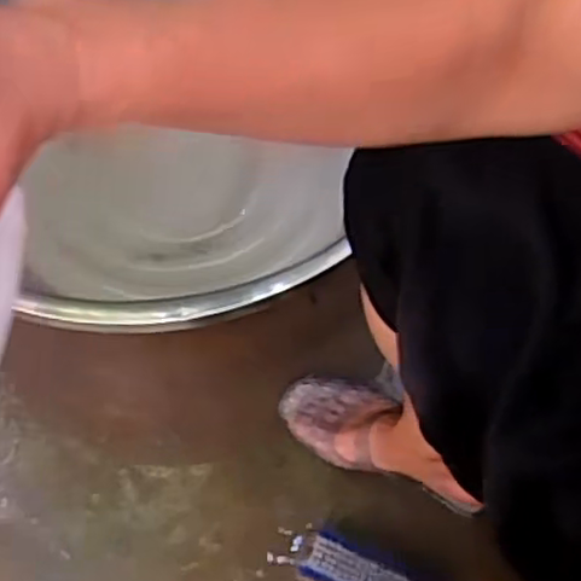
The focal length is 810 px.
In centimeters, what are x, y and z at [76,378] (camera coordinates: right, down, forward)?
(-24.5, 10.1, 92.6)

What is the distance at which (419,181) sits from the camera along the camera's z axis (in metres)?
0.426

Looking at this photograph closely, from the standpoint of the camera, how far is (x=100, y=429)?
0.928 meters

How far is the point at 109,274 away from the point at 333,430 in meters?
0.316

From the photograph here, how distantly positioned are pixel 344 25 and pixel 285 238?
0.625 meters

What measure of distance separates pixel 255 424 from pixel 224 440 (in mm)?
41

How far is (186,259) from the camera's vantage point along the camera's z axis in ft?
3.128

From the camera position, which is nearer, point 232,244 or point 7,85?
point 7,85

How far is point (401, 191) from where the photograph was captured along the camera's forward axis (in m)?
0.429

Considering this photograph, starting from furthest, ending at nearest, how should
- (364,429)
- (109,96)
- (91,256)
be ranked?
(91,256), (364,429), (109,96)

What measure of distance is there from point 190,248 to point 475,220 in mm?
569

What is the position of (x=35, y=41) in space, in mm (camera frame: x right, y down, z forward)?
(-80, -78, 248)

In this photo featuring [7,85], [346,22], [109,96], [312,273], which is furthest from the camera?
[312,273]

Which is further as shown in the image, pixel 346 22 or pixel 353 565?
pixel 353 565

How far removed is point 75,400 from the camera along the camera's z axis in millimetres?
923

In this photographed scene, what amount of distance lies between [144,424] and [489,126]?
667 mm

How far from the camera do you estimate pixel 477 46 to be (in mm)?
319

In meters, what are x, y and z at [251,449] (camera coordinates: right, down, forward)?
(-0.046, 0.187, 0.959)

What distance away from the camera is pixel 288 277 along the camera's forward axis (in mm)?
750

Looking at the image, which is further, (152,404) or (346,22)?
(152,404)

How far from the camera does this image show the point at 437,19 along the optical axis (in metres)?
0.311

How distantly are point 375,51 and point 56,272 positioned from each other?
0.687 m

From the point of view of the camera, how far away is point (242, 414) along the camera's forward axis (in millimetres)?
963
